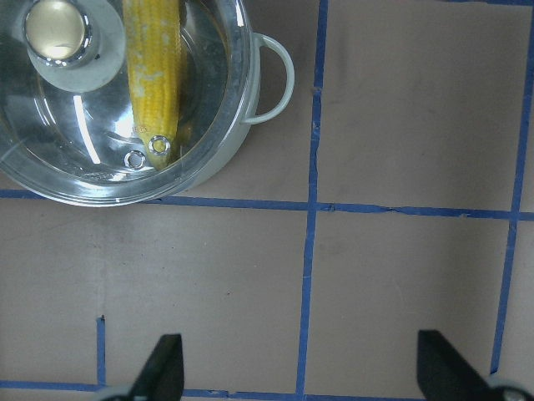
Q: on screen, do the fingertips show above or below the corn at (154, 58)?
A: Below
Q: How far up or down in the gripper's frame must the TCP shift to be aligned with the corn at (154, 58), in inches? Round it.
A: up 7
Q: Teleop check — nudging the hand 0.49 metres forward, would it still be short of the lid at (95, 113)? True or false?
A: False
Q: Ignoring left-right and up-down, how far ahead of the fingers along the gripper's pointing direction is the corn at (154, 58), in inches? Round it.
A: 8
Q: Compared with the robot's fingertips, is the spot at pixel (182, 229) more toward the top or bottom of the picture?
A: Top
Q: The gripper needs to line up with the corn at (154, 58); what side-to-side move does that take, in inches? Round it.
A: left 4
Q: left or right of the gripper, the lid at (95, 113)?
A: left
